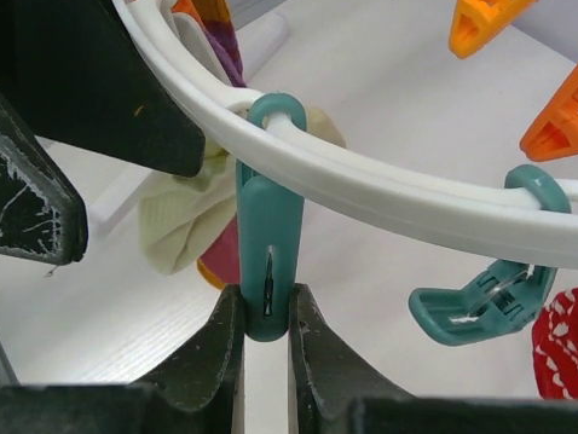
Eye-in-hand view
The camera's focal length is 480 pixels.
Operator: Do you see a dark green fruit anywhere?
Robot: No.
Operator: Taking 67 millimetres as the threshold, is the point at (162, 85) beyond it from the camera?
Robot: Yes.
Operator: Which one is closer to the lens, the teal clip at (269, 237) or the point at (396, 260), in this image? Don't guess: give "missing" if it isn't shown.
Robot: The teal clip at (269, 237).
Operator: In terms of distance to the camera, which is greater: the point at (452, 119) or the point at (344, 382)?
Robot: The point at (452, 119).
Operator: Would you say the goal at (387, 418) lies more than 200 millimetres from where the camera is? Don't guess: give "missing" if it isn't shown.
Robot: missing
